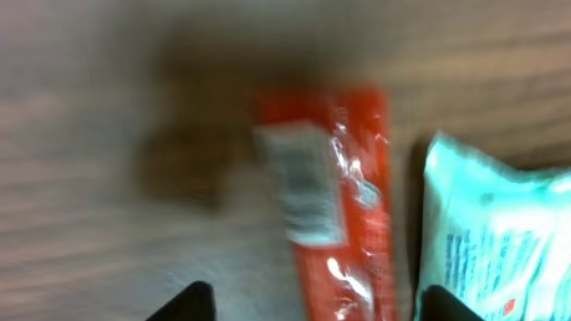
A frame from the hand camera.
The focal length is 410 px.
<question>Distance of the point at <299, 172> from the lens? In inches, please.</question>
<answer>About 4.5 inches.</answer>
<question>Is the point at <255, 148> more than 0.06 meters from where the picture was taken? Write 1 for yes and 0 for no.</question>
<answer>1</answer>
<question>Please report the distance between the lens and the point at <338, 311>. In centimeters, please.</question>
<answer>I'd estimate 12.7 centimeters.</answer>
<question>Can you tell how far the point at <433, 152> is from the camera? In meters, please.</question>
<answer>Looks like 0.119 meters.</answer>
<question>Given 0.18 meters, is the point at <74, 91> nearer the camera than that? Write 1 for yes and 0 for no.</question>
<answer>1</answer>
